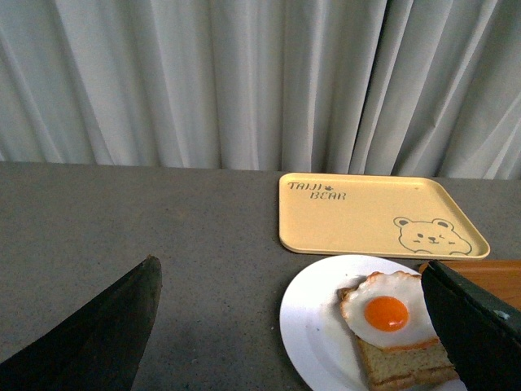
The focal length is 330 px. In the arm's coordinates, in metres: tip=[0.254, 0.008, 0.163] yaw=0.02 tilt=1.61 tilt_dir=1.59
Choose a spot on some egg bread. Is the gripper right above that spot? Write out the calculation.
Egg bread: pixel (391, 313)
Going straight down, the gripper lands: below the image
Offset right in the image ≈ 0.135 m
Offset up in the image ≈ 0.163 m
Image right, in the arm's axes = (cos(yaw), sin(yaw)) = (cos(0.02), sin(0.02)) = (1.000, 0.020)
Image up, in the arm's axes = (-sin(yaw), cos(yaw)) = (-0.020, 1.000)
Move = offset right * image right + offset up * image up = 0.135 * (1.000, 0.020) + 0.163 * (-0.020, 1.000) = (0.132, 0.166) m
Goal = tip + move = (0.254, 0.008) + (0.132, 0.166) = (0.386, 0.174) m
Length of the move = sqrt(0.132^2 + 0.166^2) = 0.212 m
Lined up (within 0.02 m)? 0.212 >= 0.02, so no
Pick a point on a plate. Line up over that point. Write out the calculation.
Plate: pixel (313, 326)
Going straight down, the gripper lands: below the image
Offset right in the image ≈ 0.057 m
Offset up in the image ≈ 0.173 m
Image right, in the arm's axes = (cos(yaw), sin(yaw)) = (cos(0.02), sin(0.02)) = (1.000, 0.020)
Image up, in the arm's axes = (-sin(yaw), cos(yaw)) = (-0.020, 1.000)
Move = offset right * image right + offset up * image up = 0.057 * (1.000, 0.020) + 0.173 * (-0.020, 1.000) = (0.054, 0.174) m
Goal = tip + move = (0.254, 0.008) + (0.054, 0.174) = (0.308, 0.182) m
Length of the move = sqrt(0.054^2 + 0.174^2) = 0.182 m
Lined up already (within 0.02 m)? 0.182 >= 0.02, so no
